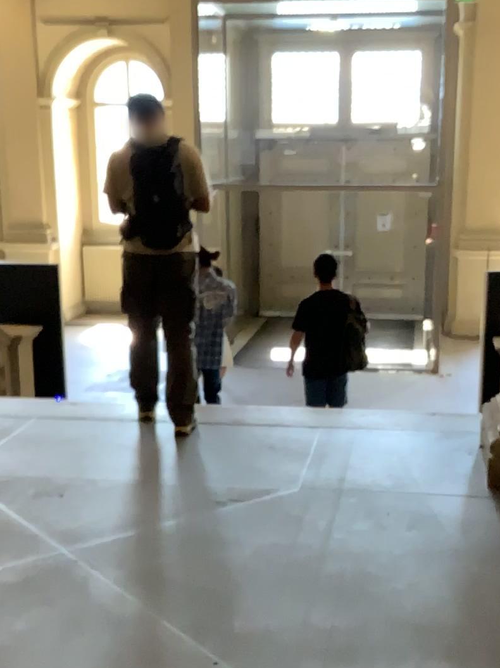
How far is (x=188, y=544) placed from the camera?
3.93 metres

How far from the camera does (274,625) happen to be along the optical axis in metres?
3.25

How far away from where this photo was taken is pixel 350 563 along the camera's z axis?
12.2ft

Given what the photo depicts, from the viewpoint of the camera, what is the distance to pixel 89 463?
492 centimetres
